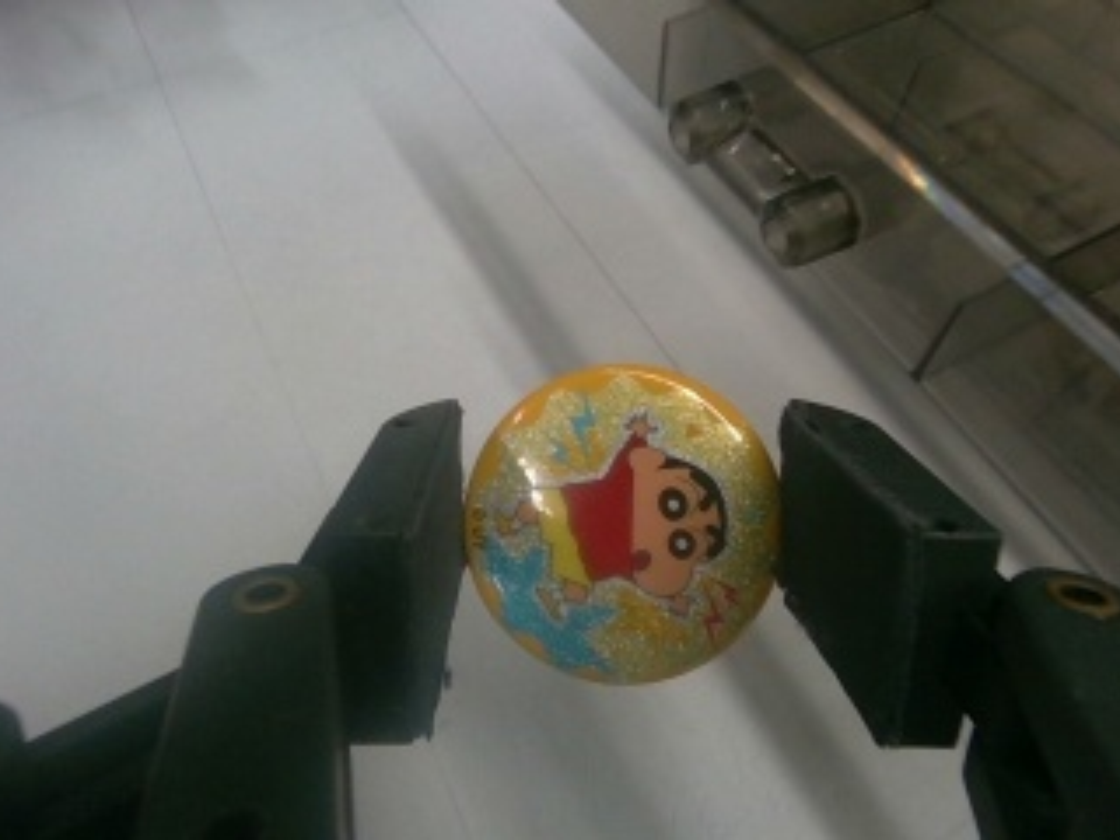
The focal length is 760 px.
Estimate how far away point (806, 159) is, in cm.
11.0
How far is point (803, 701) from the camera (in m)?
0.15
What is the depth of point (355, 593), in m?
0.07
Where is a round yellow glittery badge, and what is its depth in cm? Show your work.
Location: (621, 505)
Endpoints: (621, 369), (621, 680)
Span in the image = 680 - 369 = 311 px
Real span ≈ 3.6 cm
Depth = focal length · real span / span in the image = 760 · 3.6 / 311 = 8.8 cm
